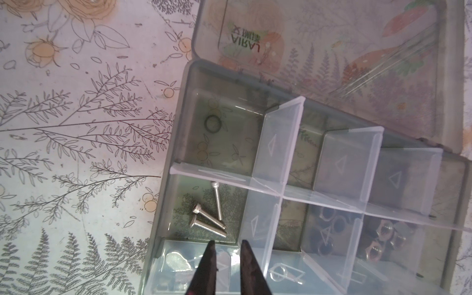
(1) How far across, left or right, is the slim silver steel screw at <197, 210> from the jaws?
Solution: Should be 3cm left.
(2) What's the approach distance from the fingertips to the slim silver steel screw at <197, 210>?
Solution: 4cm more.
